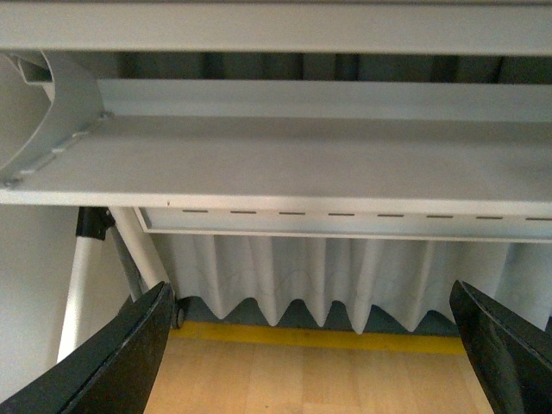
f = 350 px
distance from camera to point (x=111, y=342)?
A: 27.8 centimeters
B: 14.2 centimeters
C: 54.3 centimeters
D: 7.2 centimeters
D: 7.2 centimeters
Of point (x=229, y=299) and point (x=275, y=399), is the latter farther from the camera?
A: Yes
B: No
B: No
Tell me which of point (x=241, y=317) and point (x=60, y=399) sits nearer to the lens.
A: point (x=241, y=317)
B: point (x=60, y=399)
B: point (x=60, y=399)
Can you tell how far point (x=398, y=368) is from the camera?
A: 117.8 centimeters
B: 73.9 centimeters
B: 73.9 centimeters
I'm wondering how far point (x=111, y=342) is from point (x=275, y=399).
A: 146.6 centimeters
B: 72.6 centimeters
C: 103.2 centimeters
B: 72.6 centimeters
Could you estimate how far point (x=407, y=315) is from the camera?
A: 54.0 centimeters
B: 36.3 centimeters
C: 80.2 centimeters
C: 80.2 centimeters
